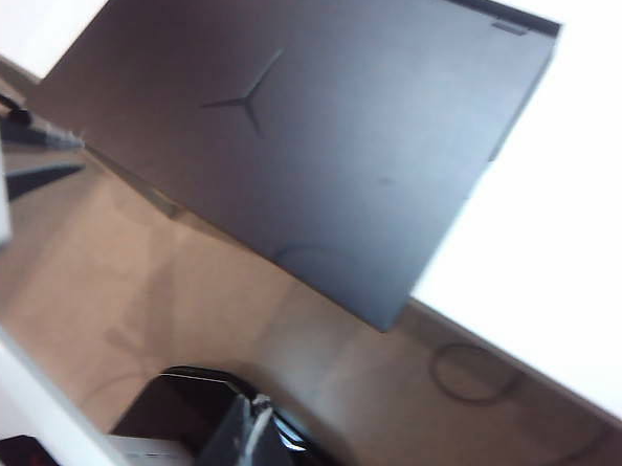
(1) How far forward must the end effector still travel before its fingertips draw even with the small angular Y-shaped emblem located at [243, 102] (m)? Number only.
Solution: 0.297
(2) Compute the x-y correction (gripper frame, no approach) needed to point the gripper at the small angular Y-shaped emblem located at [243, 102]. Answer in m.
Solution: left by 0.036, down by 0.038
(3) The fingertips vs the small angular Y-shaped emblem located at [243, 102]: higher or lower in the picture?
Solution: lower
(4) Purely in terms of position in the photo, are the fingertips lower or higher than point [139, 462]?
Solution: higher
